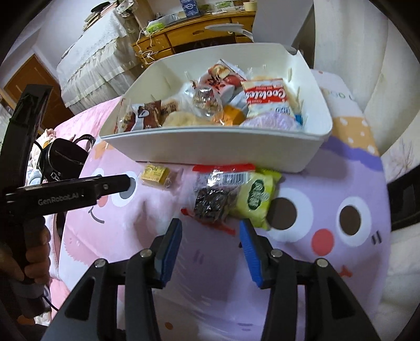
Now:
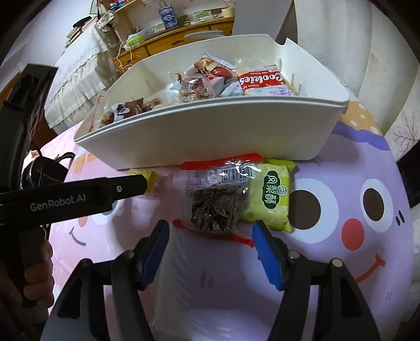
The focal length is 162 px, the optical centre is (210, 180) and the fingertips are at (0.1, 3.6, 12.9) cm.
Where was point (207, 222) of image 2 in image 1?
[204, 213]
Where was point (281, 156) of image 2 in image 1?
[271, 167]
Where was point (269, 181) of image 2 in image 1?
[256, 188]
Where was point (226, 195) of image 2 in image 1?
[220, 195]
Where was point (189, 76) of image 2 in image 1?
[202, 85]
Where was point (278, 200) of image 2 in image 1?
[259, 204]
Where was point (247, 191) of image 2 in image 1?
[237, 193]
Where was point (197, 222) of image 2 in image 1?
[197, 211]
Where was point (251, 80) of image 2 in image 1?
[255, 96]
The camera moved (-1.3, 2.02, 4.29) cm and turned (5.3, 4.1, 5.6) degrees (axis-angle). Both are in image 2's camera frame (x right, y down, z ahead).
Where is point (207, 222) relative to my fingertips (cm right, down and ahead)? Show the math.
Match in image 1: (204, 213)
Lens distortion: small
Without the rotation = (204, 213) rotated by (-5.3, -4.1, -5.6) degrees = (196, 230)
Disparity in x = 196 - 207 = -11 px
Pixels from centre = 196 - 210 = -14 px
Depth = (focal length * move right - pixels from centre * move ahead) / disparity = (162 * (-1.3) - (-14) * 4.29) / (-11) = (-210.6 - (-60.06)) / (-11) = -150.54 / (-11) = 13.7 cm
Right of the camera ~ -0.3 cm
Down from the camera ~ 3.7 cm
From the fingertips = (right, down, depth) - fingertips = (-0.3, 3.7, 13.7) - (0.1, 3.6, 12.9) = (-0.4, 0.1, 0.8) cm
Would closing now pinch that exact spot? maybe
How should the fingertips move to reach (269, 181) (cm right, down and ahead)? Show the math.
Match in image 1: (256, 188)
Lens distortion: small
Without the rotation = (256, 188) rotated by (-5.3, -4.1, -5.6) degrees = (245, 199)
Disparity in x = 245 - 269 = -24 px
Pixels from centre = 245 - 210 = 35 px
Depth = (focal length * move right - pixels from centre * move ahead) / disparity = (162 * (-1.3) - 35 * 4.29) / (-24) = (-210.6 - 150.15) / (-24) = -360.75 / (-24) = 15.0 cm
Right of the camera ~ 5.7 cm
Down from the camera ~ 0.1 cm
From the fingertips = (right, down, depth) - fingertips = (5.7, 0.1, 15.0) - (0.1, 3.6, 12.9) = (5.6, -3.5, 2.1) cm
Would closing now pinch that exact spot? no
